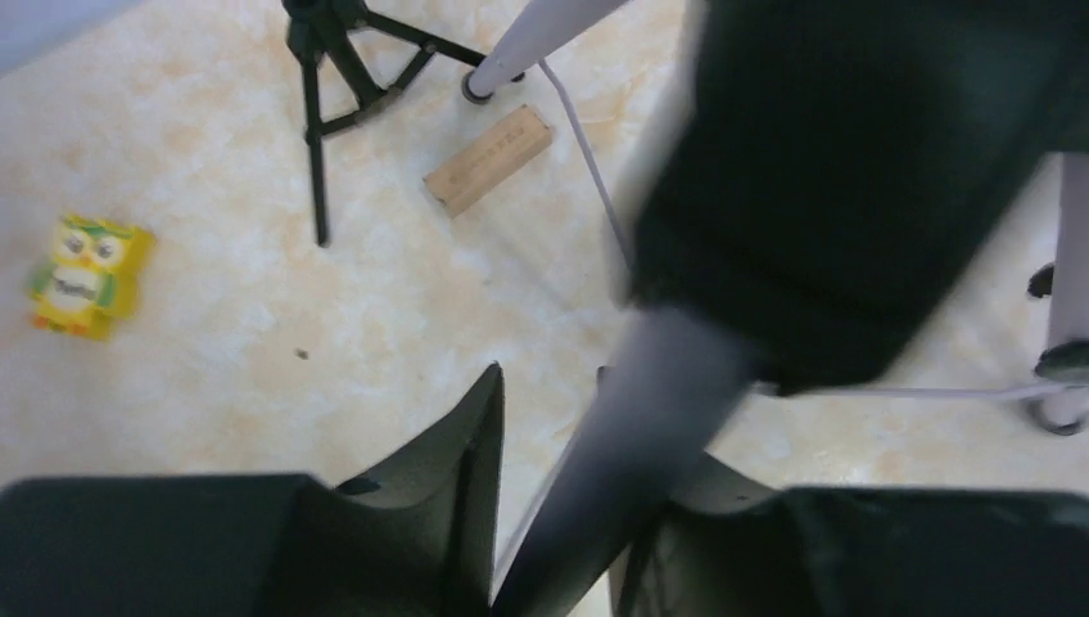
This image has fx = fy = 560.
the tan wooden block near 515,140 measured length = 2.9 inches
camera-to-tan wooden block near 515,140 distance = 12.5 inches
